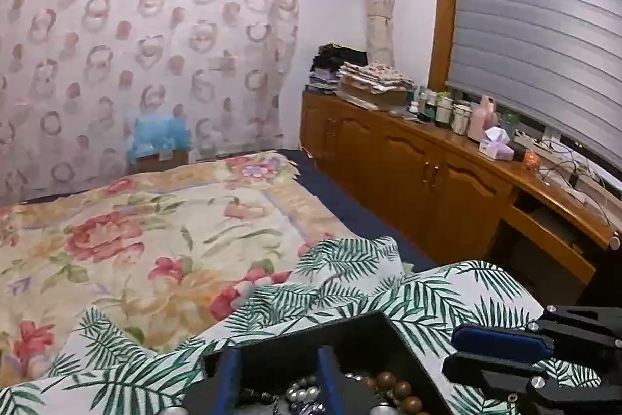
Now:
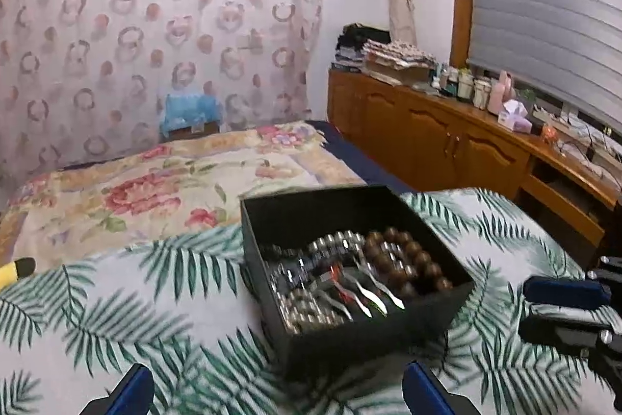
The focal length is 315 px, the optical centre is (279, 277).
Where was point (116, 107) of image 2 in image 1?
[83, 132]
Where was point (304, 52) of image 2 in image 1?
[277, 74]
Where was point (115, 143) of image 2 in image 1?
[82, 169]
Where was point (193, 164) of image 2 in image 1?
[159, 201]
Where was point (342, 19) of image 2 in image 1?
[318, 39]
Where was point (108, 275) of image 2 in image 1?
[59, 412]
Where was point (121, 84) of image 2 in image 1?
[89, 108]
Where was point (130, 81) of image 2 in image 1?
[98, 104]
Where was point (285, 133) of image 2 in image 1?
[256, 165]
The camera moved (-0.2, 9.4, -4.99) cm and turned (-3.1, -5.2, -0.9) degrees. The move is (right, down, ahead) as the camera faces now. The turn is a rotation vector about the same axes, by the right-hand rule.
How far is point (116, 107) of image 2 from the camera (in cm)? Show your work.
In image 1: (83, 132)
Lens distortion: too large to triangulate
Depth ~ 152.4 cm
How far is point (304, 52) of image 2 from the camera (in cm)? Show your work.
In image 1: (277, 74)
Lens distortion: too large to triangulate
Depth ~ 168.7 cm
